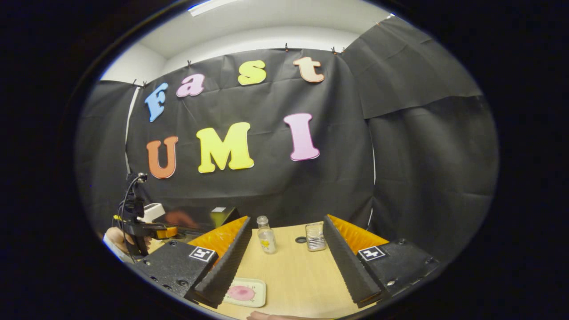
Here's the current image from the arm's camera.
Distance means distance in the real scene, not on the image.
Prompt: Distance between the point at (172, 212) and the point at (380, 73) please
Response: 55.6 inches.

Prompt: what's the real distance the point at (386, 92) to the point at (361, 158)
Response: 20.3 inches.

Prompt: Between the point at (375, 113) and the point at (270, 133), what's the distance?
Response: 27.0 inches.

